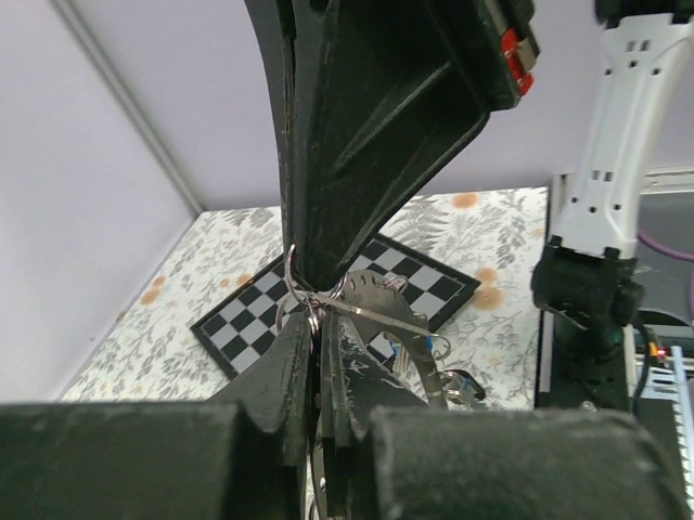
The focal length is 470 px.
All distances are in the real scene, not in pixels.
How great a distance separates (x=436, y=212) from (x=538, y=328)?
27.8 centimetres

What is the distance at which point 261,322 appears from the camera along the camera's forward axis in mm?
685

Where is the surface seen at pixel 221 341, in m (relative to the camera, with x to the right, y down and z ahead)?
(-0.187, 0.121, 0.683)

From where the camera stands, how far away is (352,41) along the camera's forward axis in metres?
0.132

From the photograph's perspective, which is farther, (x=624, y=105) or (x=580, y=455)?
(x=624, y=105)

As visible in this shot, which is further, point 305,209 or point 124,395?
point 124,395

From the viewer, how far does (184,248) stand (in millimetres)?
949

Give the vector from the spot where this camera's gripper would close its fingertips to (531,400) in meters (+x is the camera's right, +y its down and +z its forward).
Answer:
(0.203, 0.129, 0.349)

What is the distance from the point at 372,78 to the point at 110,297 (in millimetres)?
864

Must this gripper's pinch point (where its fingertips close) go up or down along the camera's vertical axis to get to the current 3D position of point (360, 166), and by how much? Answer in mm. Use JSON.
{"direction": "up", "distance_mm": 49}

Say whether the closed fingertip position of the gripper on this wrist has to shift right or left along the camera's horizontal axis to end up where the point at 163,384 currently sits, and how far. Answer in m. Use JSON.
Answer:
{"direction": "left", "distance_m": 0.270}

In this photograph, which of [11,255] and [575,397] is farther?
[11,255]

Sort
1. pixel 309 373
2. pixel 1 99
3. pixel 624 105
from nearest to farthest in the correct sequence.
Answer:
1. pixel 309 373
2. pixel 624 105
3. pixel 1 99

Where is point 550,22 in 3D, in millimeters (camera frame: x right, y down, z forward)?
(254, -299, 593)

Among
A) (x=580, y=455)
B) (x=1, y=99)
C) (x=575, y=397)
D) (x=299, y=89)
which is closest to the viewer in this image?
(x=580, y=455)

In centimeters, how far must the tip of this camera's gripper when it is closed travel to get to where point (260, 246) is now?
73.5

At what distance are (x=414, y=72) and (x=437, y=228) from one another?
2.012ft

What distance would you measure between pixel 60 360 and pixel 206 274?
284 mm

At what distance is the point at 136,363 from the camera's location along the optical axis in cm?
74.2

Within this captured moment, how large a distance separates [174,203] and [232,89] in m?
0.318

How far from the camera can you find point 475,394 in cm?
51.7

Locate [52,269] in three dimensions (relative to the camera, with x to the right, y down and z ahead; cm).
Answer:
(-49.8, 1.6, 76.2)

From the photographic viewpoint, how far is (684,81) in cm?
59.5

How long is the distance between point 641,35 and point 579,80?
278 mm

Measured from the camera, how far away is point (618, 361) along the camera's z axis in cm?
48.8

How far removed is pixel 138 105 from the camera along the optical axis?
0.896 meters

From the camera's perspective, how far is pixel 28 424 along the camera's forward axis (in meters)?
0.031
